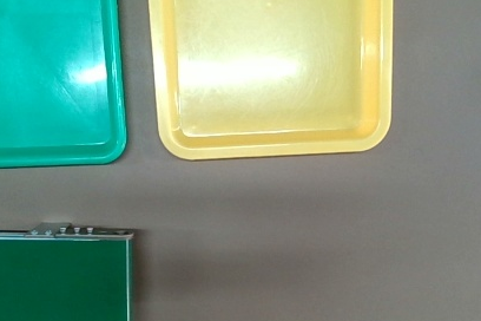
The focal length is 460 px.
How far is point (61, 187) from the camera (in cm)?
54.4
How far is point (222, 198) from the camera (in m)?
0.553
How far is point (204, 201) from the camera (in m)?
0.553
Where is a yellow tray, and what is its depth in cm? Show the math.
Position in the image: (271, 14)
Edges: (152, 41), (391, 41)
Size in the image = 391 − 152 = 239 px
Physical size ≈ 26.5 cm
Distance from the camera = focal length × physical size / size in the image = 460 × 26.5 / 239 = 51.0 cm
